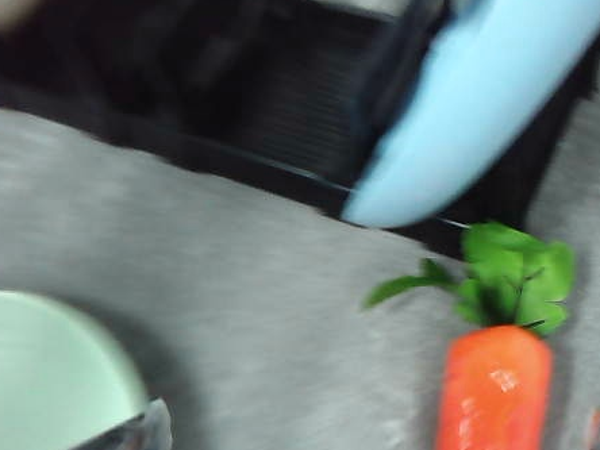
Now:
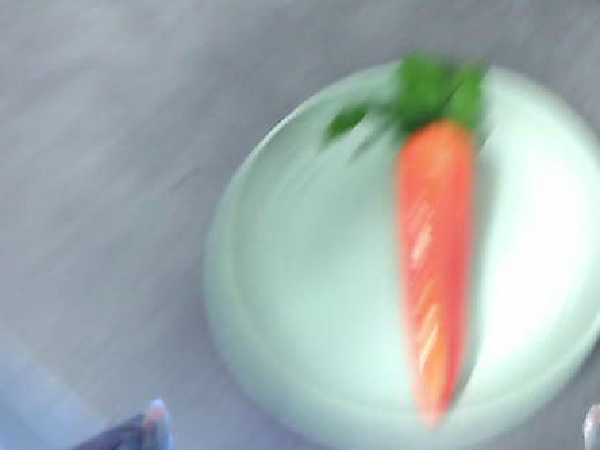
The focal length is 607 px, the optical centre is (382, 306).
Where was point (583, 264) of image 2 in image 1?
out of view
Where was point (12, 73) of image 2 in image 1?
out of view
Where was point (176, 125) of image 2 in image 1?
out of view
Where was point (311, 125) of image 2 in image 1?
out of view
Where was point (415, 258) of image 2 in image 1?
out of view
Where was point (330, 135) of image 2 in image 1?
out of view
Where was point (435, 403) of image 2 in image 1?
out of view
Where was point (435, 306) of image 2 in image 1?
out of view
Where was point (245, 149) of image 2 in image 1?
out of view
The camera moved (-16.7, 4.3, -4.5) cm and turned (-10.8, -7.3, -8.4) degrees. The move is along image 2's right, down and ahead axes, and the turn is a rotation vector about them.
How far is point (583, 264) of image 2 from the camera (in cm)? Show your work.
Same point in image 1: out of view, so can't triangulate
Estimated depth ≈ 28.7 cm
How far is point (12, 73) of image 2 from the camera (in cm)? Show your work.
Same point in image 1: out of view, so can't triangulate
Estimated depth ≈ 41.0 cm
